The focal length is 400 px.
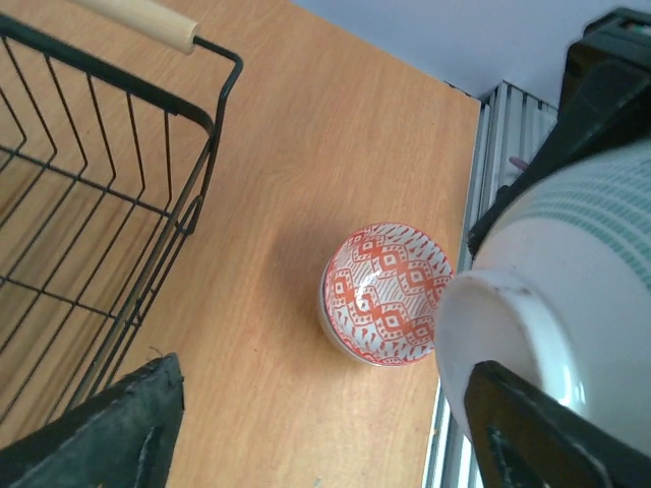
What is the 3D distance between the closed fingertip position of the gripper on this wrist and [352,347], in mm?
224

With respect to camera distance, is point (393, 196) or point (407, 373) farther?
point (393, 196)

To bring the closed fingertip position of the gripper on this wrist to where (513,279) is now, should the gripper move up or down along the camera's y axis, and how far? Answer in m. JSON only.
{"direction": "up", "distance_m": 0.025}

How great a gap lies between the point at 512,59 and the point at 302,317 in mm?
519

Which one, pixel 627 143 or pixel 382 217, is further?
pixel 382 217

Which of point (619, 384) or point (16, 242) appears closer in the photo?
point (619, 384)

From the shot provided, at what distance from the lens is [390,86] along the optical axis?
1.789 feet

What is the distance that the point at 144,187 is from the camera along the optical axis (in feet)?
1.220

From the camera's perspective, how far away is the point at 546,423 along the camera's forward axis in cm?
6.8

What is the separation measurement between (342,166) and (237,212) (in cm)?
13.9

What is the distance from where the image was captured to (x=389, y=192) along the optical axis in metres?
0.470

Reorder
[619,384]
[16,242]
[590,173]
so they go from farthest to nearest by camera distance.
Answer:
[16,242] > [590,173] > [619,384]

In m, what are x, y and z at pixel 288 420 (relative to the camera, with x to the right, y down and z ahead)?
(-0.029, 0.153, 0.339)

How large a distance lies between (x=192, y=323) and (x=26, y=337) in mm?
122

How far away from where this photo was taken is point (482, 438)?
91mm

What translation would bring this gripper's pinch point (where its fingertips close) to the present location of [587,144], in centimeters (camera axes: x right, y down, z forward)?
(8.9, -6.6, 3.9)

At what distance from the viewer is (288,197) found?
42.4 cm

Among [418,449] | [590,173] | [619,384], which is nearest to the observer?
[619,384]

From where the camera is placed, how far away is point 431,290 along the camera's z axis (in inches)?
14.21

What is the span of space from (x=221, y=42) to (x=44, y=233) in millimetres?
300

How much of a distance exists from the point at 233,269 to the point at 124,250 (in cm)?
9.6

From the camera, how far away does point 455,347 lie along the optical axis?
4.24 inches

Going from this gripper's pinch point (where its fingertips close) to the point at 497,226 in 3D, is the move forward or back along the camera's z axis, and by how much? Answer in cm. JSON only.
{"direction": "forward", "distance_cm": 2.4}

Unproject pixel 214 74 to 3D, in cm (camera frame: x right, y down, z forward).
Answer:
(-12.5, -19.2, 45.9)

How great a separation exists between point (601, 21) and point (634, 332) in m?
0.141

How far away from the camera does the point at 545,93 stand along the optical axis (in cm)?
63.7

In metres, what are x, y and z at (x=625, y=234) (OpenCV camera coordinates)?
(0.062, -0.001, 0.081)
